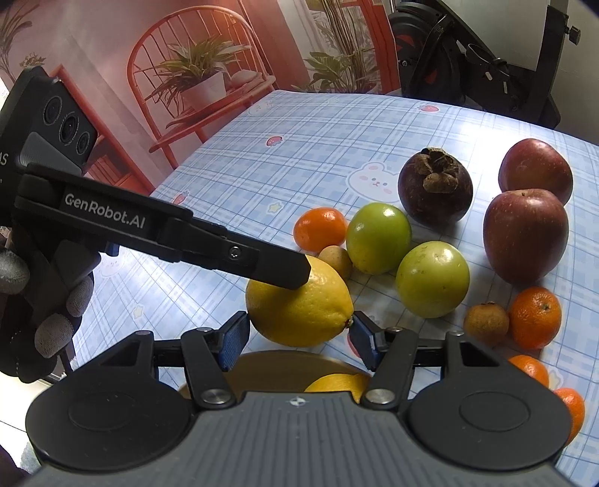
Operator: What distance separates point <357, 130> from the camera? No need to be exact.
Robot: Depth: 33 centimeters.
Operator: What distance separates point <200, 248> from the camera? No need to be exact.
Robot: Depth: 10 centimeters.
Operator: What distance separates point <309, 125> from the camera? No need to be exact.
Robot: Depth: 38 centimeters.
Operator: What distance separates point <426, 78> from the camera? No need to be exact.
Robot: Depth: 90 centimeters.
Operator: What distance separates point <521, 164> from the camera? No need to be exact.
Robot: Depth: 15 centimeters.
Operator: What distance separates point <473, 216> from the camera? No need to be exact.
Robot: Depth: 20 centimeters.
